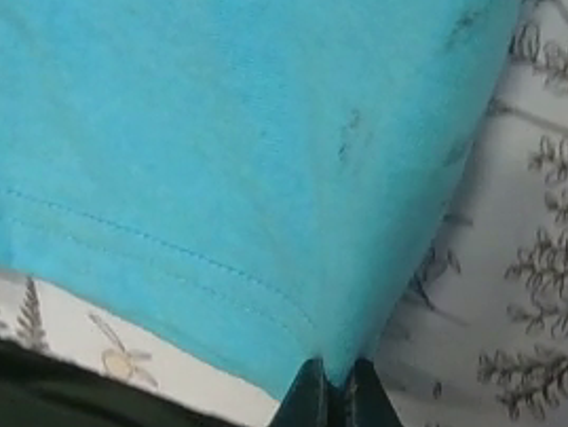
Where along the depth axis is the surface at x=77, y=419, counting from the camera? No need to be exact. -> about 22 cm
Verify: the surface at x=298, y=385 has smaller depth from the camera than the surface at x=125, y=39. (Y/N) -> Y
Can you tell how far the surface at x=341, y=218 is from the camera? No need to be exact. -> about 14 cm
